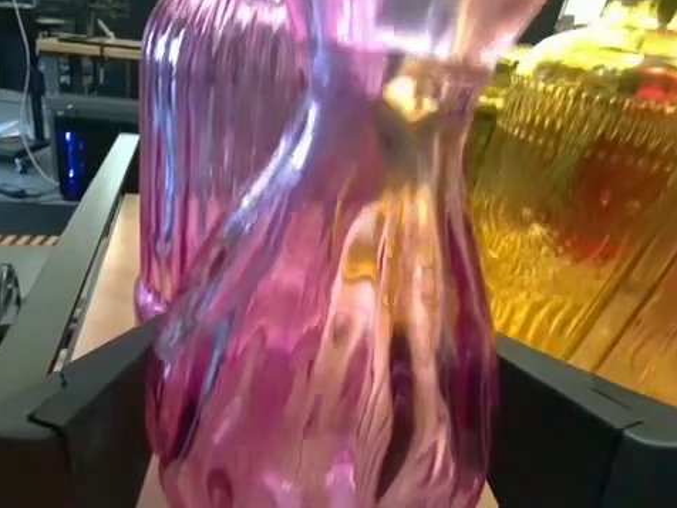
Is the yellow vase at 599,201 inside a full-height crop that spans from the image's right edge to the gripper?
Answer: Yes.
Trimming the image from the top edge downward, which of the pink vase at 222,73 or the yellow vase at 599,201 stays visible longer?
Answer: The yellow vase.
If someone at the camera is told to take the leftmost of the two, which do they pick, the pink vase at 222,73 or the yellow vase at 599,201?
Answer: The pink vase.
